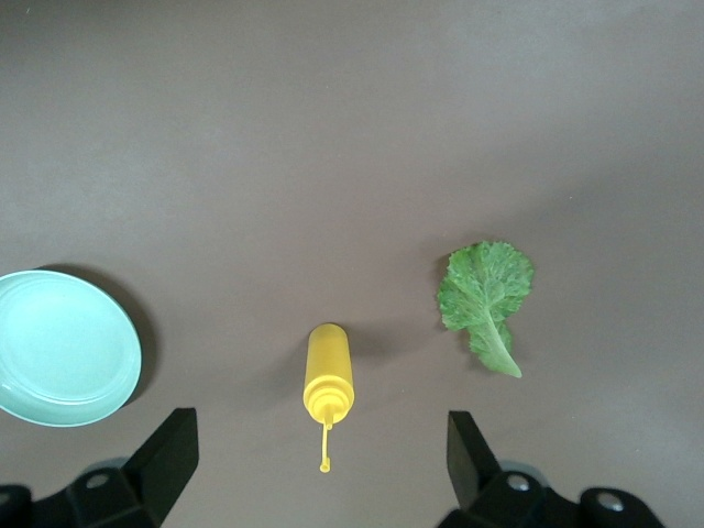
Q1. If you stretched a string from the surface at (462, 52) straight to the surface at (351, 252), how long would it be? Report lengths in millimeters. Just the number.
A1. 249

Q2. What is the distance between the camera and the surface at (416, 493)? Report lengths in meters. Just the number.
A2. 0.598

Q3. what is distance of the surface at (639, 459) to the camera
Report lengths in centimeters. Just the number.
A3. 60.1

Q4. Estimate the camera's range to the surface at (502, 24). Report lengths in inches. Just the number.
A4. 17.6

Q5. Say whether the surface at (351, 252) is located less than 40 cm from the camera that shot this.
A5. No

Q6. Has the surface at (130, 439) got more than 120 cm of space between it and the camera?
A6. No

